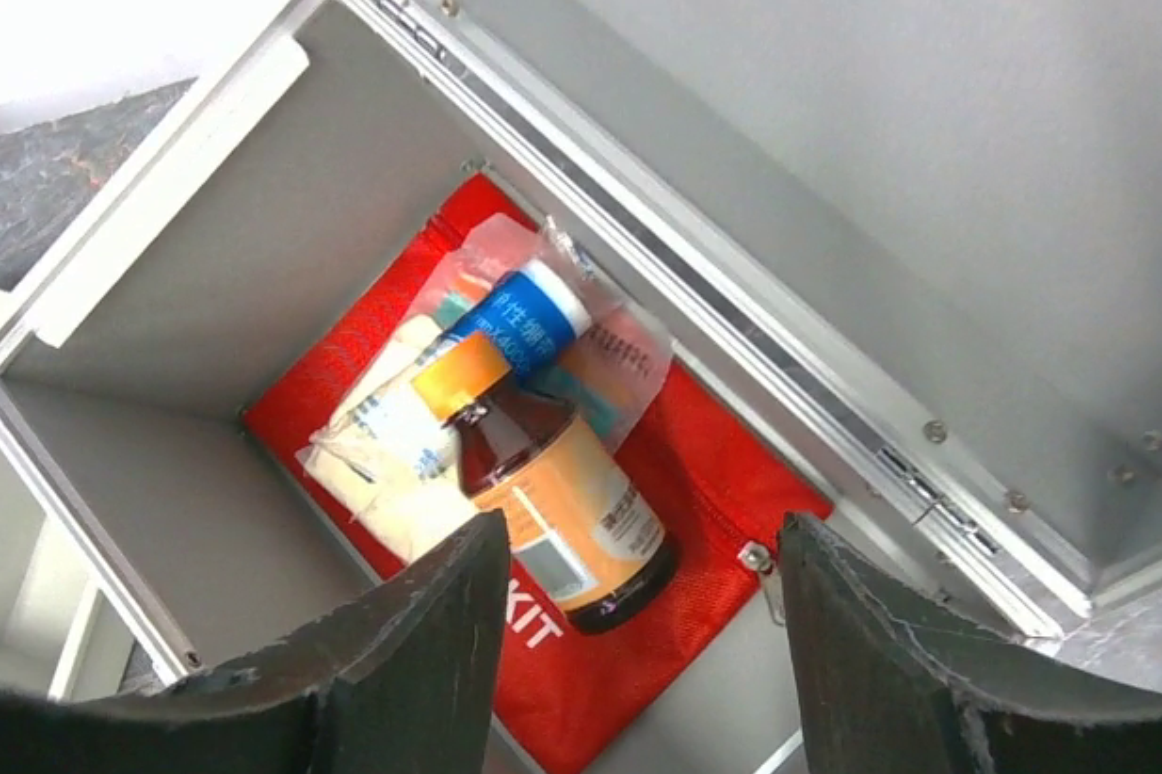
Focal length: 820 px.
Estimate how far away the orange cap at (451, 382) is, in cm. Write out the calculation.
True span: about 2.7 cm
Opposite edges: (426, 402), (496, 347)
Span in pixels = sqrt((496 - 426)^2 + (402 - 347)^2) = 89 px
Depth = focal length * true span / span in pixels = 820 * 2.7 / 89 = 24.9 cm
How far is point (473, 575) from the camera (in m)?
0.123
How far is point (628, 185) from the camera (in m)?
0.187
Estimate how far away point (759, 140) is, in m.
0.196
